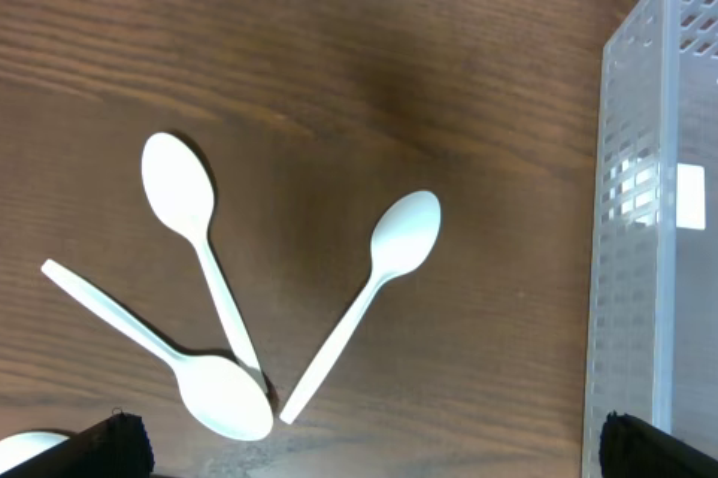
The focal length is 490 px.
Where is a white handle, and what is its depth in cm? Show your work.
Pixel: (88, 296)
Edge pixels: (43, 264), (179, 359)
Apparent span = sqrt((179 - 43)^2 + (359 - 264)^2) = 166 px
Physical span ≈ 10.1 cm
Depth = focal length * physical span / apparent span = 490 * 10.1 / 166 = 29.8 cm
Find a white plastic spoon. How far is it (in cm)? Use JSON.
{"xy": [406, 229], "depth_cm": 31.0}
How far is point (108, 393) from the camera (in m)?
0.28
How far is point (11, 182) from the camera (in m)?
0.29
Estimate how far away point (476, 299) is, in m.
0.31
